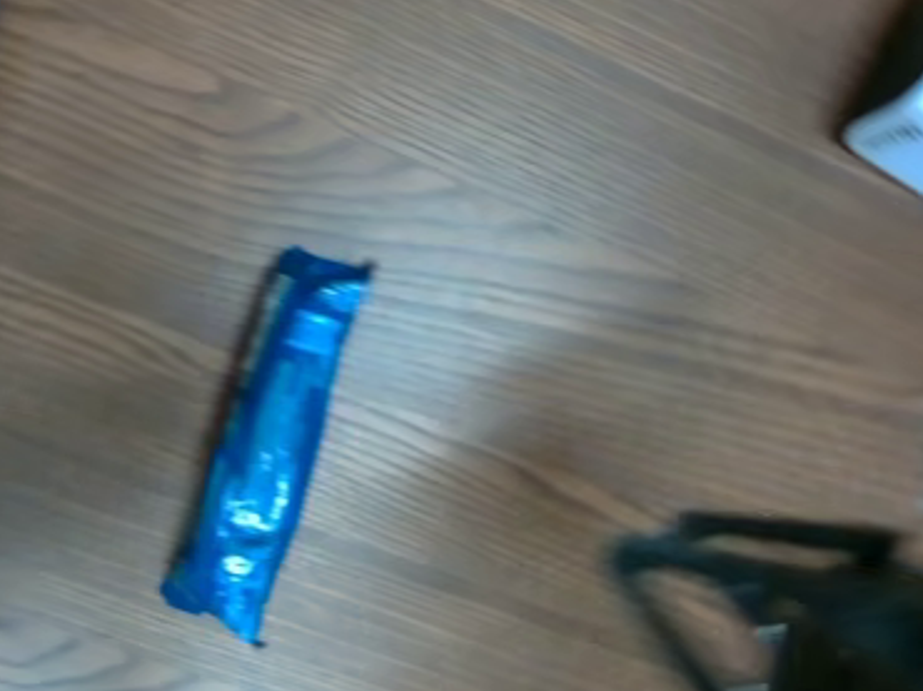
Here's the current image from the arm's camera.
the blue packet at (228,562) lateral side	left
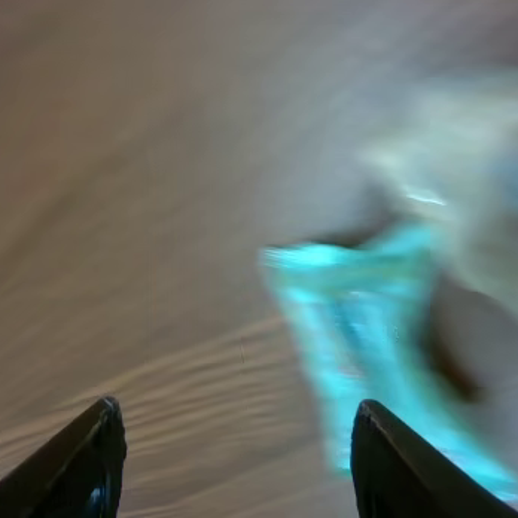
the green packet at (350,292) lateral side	right
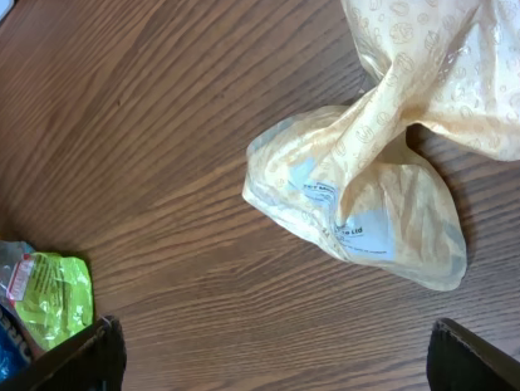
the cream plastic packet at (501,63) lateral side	right
